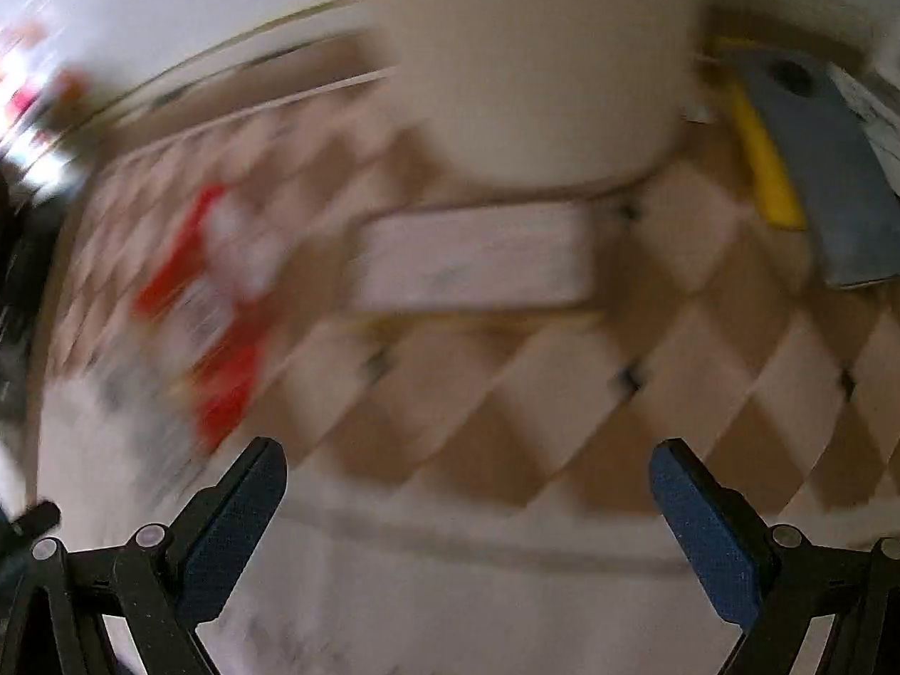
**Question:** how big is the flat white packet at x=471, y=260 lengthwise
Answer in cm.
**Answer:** 11.2

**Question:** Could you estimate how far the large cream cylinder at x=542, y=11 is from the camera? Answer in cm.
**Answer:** 10.9

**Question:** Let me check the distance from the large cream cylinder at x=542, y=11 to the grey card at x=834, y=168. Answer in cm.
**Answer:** 18.0

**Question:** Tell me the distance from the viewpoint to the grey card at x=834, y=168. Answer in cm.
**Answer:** 16.5

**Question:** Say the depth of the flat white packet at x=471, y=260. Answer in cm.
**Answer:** 19.5

